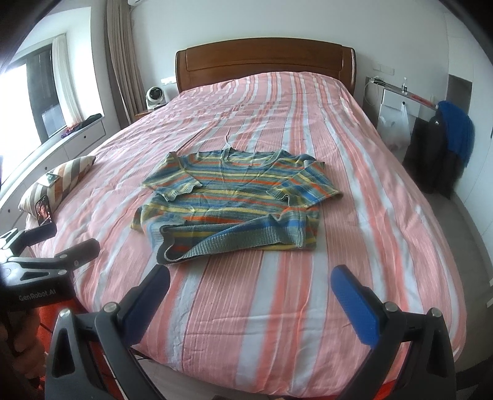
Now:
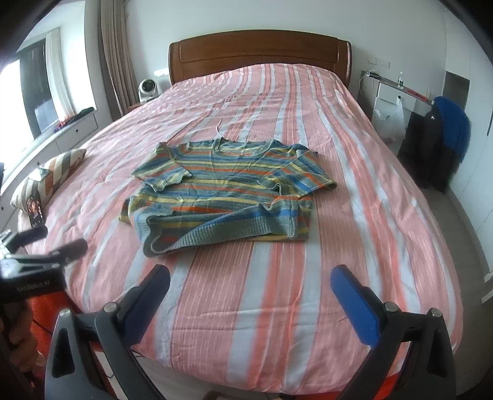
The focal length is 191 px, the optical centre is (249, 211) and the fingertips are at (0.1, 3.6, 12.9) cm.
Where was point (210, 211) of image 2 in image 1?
[221, 221]
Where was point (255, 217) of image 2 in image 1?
[265, 227]
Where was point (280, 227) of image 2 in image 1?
[289, 237]
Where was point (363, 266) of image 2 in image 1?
[368, 273]
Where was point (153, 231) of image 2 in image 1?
[167, 240]
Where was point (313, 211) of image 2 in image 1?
[320, 221]
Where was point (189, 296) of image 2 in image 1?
[201, 302]
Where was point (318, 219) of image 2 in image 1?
[325, 229]
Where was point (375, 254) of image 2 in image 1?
[380, 261]
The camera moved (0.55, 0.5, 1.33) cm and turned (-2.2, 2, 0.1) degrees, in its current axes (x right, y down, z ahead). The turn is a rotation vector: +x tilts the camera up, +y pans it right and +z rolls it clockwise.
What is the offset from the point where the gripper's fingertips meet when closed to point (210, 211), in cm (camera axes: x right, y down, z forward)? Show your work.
Same point in image 1: (221, 221)
Lens distortion: small
Without the rotation = (221, 221) rotated by (2.2, -2, -0.1) degrees = (214, 214)
Disparity in x = 214 - 210 = 4 px, too small to triangulate
Depth ≈ 33.3 cm
Right of the camera = (x - centre x) · depth / focal length = (210 - 249) · 33.3 / 191 = -6.8 cm
Down from the camera = (y - centre y) · depth / focal length = (211 - 211) · 33.3 / 191 = 0.0 cm
Offset = (right, down, depth) - fingertips = (-6.8, 0.0, 33.3) - (0.1, 3.6, 12.9) = (-6.9, -3.6, 20.4) cm
Is that point where the fingertips would close? no
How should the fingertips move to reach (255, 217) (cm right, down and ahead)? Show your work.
Same point in image 1: (265, 227)
Lens distortion: small
Without the rotation = (265, 227) rotated by (2.2, -2, -0.1) degrees = (258, 220)
Disparity in x = 258 - 255 = 3 px, too small to triangulate
Depth ≈ 29.6 cm
Right of the camera = (x - centre x) · depth / focal length = (255 - 249) · 29.6 / 191 = 0.9 cm
Down from the camera = (y - centre y) · depth / focal length = (217 - 211) · 29.6 / 191 = 0.9 cm
Offset = (right, down, depth) - fingertips = (0.9, 0.9, 29.6) - (0.1, 3.6, 12.9) = (0.8, -2.7, 16.7) cm
Is that point where the fingertips would close? no
